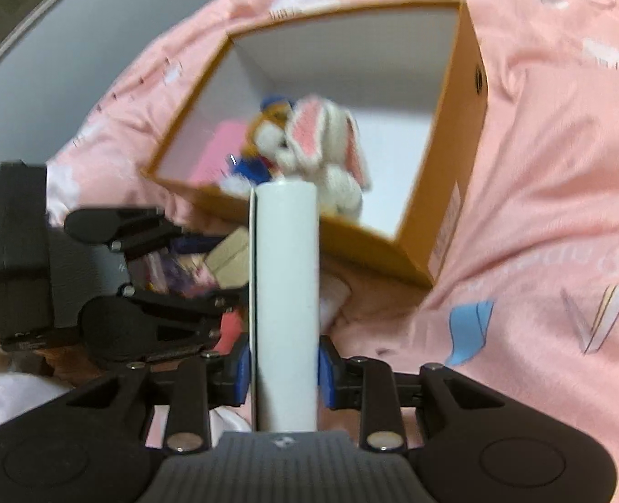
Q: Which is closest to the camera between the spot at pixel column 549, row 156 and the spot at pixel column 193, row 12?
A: spot at pixel column 549, row 156
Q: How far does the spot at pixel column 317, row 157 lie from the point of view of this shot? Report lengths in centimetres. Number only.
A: 25.0
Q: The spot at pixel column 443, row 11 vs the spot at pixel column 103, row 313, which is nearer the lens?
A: spot at pixel column 103, row 313
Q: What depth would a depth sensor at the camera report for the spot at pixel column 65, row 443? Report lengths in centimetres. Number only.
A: 4.5
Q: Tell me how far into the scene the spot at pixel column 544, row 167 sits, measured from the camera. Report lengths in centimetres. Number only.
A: 21.3
